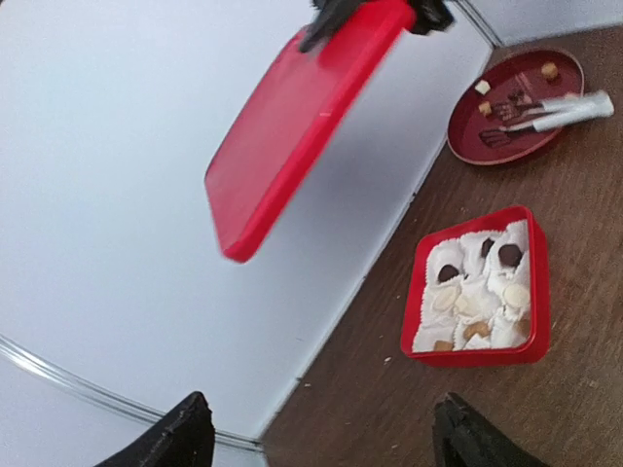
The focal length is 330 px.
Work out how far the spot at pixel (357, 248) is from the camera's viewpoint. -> 67.4 centimetres
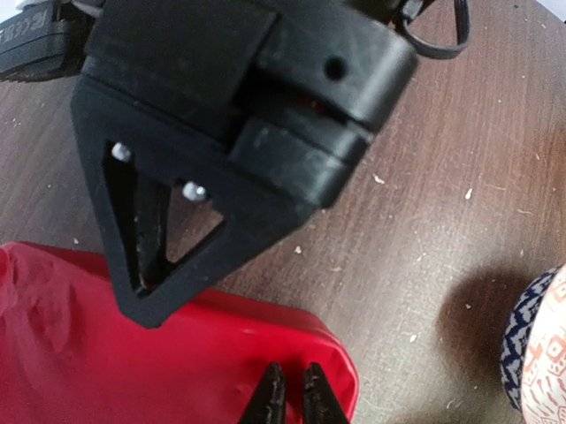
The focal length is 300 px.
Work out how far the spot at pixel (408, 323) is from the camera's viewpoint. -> 16.5 centimetres
